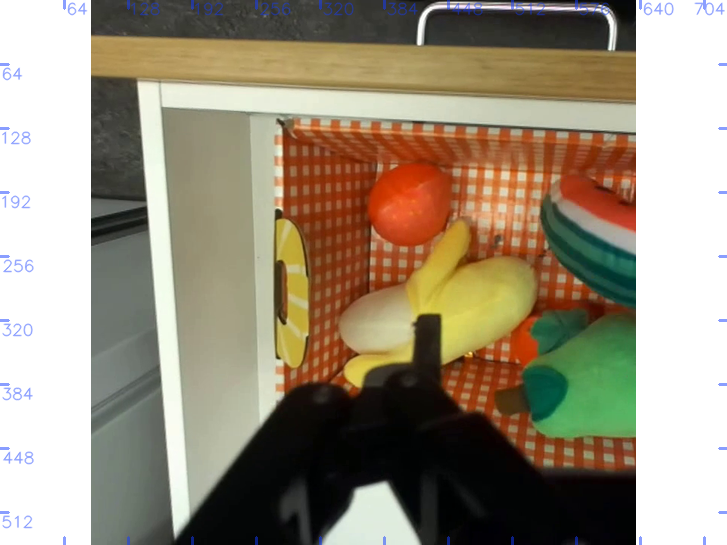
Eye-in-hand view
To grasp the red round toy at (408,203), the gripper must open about 5 cm.
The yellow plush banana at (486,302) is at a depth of 33 cm.
